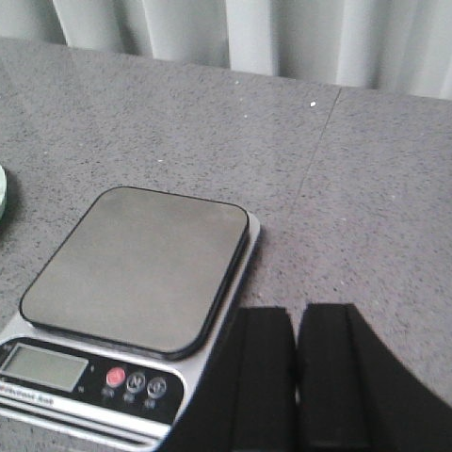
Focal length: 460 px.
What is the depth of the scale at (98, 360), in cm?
34.5
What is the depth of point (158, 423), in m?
0.29
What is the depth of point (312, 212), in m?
0.44
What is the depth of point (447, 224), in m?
0.43
